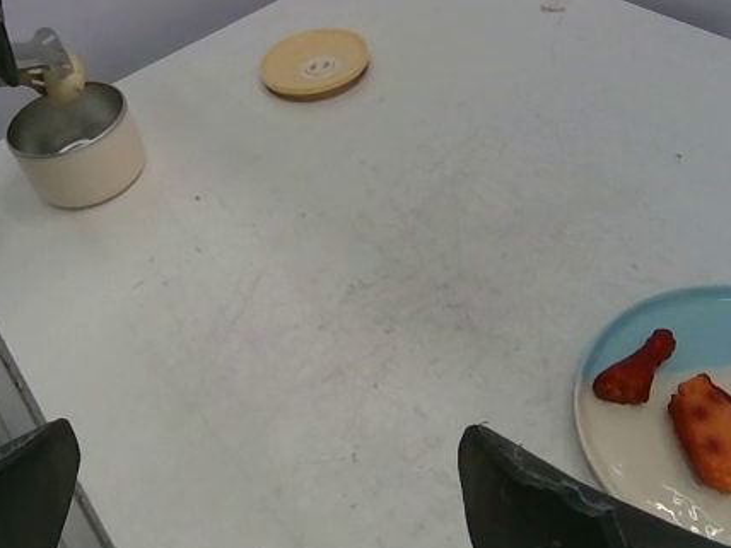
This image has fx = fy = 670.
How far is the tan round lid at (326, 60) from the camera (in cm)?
69.5
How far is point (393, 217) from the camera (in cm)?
55.5
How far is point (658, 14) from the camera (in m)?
0.663
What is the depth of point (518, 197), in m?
0.546
